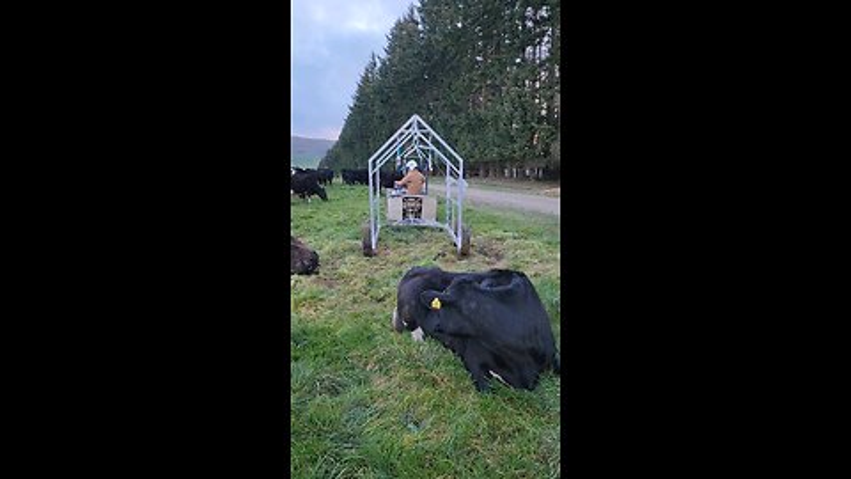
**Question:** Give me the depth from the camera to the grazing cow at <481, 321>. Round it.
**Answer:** 4.7 m.

